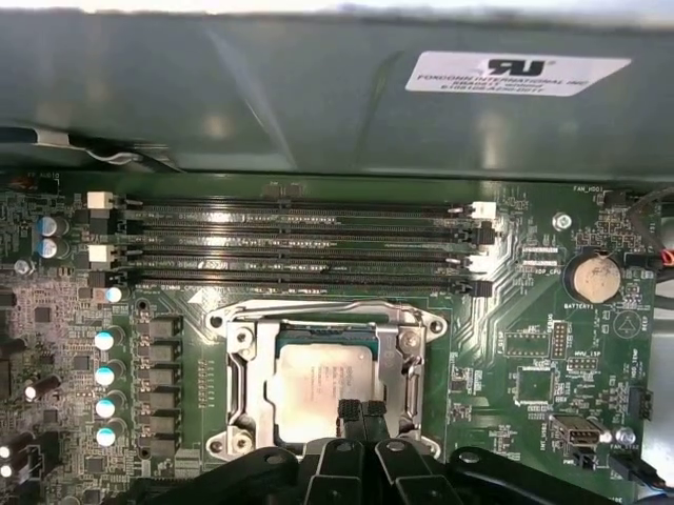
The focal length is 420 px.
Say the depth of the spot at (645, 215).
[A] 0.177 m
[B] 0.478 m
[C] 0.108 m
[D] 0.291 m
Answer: A
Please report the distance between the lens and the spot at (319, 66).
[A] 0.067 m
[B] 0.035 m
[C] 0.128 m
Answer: A
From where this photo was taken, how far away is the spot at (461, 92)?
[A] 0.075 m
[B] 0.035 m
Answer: A
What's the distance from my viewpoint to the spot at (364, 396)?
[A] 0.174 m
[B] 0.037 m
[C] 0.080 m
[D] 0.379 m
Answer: A
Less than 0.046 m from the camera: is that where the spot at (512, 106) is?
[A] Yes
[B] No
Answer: B
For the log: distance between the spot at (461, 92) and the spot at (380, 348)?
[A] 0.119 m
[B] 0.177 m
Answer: A
